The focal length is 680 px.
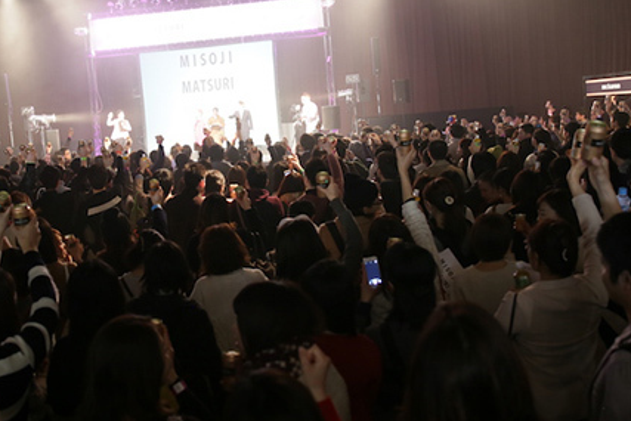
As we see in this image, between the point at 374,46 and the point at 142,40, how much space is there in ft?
19.1

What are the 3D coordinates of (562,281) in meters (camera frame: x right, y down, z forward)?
(0.90, 0.26, 2.61)

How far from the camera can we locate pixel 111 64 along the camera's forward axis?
19.8 m

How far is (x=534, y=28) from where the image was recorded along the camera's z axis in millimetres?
19377

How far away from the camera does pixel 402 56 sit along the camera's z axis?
20.0 metres

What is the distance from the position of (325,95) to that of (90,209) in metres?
15.5

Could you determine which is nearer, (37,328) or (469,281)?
(37,328)

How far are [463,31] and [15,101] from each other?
13.5 m

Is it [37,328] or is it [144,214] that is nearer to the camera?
[37,328]

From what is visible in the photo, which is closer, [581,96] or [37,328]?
[37,328]

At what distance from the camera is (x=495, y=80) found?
19942mm

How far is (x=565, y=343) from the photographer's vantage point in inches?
102

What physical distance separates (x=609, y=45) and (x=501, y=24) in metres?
2.84

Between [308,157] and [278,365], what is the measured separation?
5.79 meters

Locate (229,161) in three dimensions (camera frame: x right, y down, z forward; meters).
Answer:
(-1.22, -0.69, 9.52)

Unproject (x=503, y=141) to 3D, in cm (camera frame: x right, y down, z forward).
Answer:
(230, -87, 858)

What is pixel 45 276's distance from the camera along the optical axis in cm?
246

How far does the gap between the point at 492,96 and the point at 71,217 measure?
16409 mm

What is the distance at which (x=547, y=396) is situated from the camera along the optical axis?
2601 mm

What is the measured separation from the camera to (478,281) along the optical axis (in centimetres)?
304

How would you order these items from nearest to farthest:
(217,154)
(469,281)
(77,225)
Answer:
1. (469,281)
2. (77,225)
3. (217,154)

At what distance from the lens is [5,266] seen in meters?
3.14

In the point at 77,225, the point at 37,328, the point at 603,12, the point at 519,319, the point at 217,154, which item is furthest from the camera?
the point at 603,12
